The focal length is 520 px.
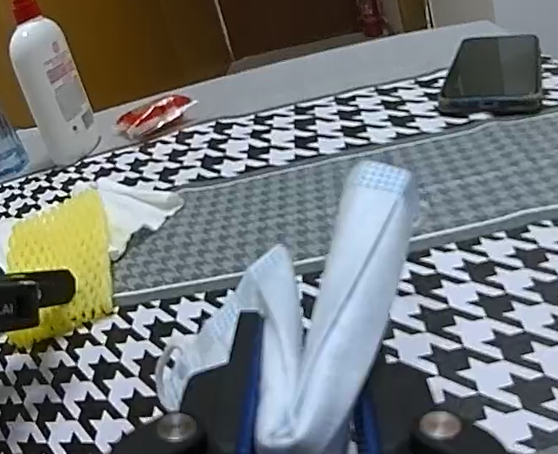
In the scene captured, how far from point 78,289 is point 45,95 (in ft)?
0.874

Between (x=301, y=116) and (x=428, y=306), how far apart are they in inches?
10.04

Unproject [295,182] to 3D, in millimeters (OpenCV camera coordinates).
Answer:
(10, -28, 326)

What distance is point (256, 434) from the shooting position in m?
0.082

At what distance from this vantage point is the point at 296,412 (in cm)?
8.3

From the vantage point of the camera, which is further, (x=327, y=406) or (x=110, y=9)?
(x=110, y=9)

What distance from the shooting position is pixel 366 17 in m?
3.517

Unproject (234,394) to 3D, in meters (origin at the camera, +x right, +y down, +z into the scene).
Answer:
(-0.008, 0.029, 0.085)

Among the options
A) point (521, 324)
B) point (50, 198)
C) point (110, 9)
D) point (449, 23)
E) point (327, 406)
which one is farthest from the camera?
point (110, 9)

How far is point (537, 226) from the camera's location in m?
0.224

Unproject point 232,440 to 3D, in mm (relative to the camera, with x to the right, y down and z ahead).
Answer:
(-7, 33, 75)

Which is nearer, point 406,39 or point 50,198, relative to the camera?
point 50,198

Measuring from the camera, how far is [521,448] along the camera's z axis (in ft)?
0.456

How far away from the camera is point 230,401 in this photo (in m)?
0.084

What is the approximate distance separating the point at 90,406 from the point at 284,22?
3.937m

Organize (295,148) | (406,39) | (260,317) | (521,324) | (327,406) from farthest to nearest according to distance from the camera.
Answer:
1. (406,39)
2. (295,148)
3. (521,324)
4. (260,317)
5. (327,406)

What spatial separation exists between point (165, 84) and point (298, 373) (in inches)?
98.31

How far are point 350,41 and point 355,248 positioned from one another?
12.113 feet

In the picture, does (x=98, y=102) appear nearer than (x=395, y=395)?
No

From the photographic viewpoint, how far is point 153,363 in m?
0.220

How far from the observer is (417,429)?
0.075 meters

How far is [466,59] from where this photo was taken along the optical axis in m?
0.409

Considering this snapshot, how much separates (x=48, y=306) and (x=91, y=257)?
5.3cm
